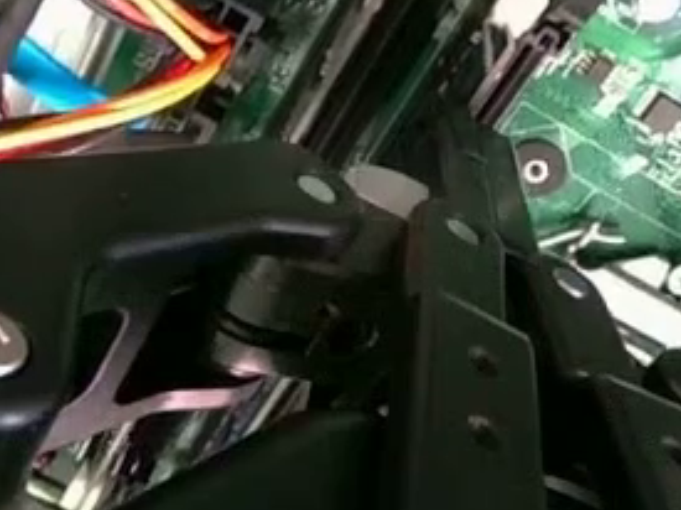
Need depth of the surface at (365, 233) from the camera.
About 12.3 cm from the camera.
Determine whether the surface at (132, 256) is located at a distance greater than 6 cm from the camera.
yes
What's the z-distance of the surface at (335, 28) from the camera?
16.9 cm or so.
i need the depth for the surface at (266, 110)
About 18.8 cm.
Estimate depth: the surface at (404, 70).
It's 17.5 cm away.
